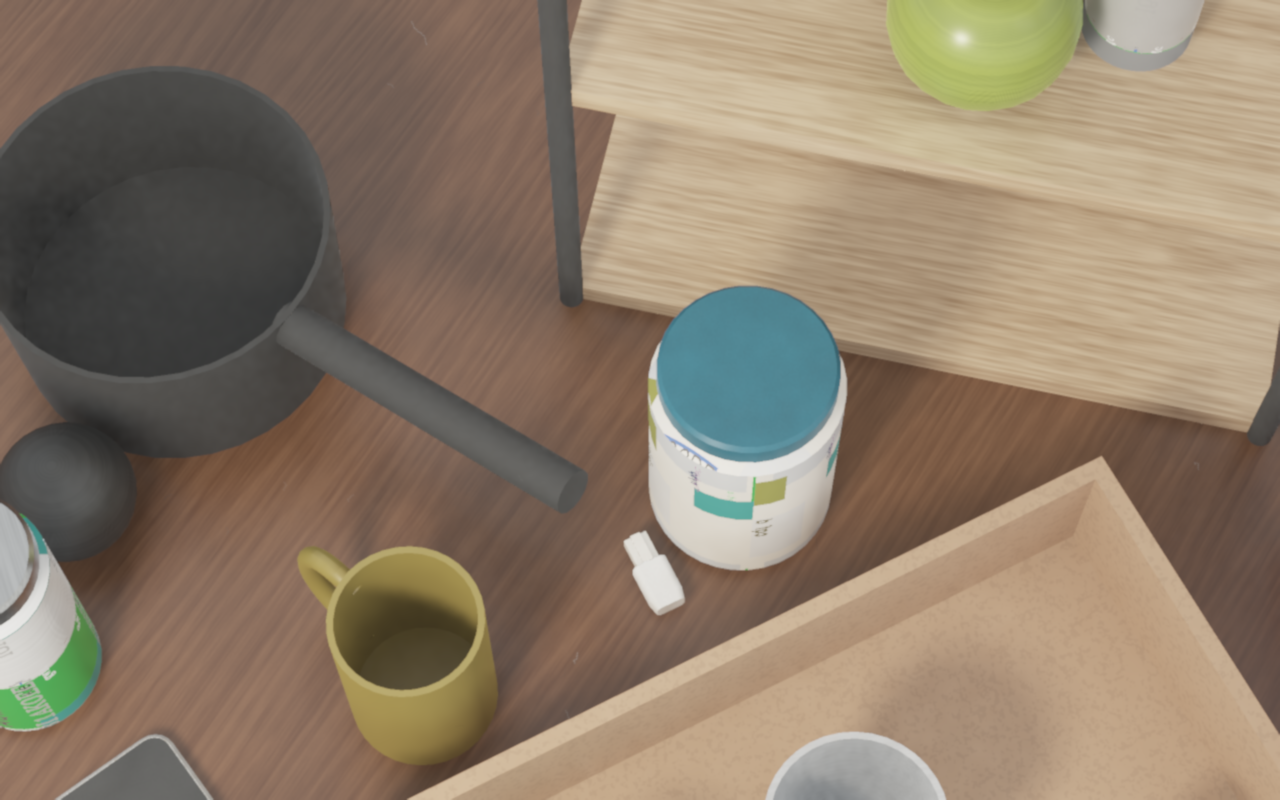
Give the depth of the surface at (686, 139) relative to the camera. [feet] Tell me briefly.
Around 4.5 feet.

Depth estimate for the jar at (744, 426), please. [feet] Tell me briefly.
The camera is 3.8 feet from the jar at (744, 426).

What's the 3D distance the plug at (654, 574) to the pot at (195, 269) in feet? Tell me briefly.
That's roughly 0.9 feet.

